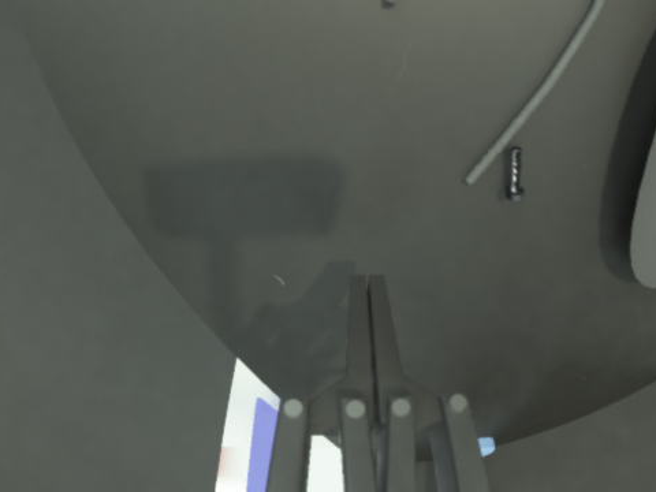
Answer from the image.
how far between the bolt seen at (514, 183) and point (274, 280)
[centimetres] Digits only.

11.0

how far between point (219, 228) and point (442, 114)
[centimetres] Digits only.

9.5

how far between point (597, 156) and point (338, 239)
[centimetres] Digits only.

11.9

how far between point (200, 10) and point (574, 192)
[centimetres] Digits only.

15.7

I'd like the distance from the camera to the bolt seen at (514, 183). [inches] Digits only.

4.0

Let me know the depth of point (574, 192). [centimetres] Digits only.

10.8

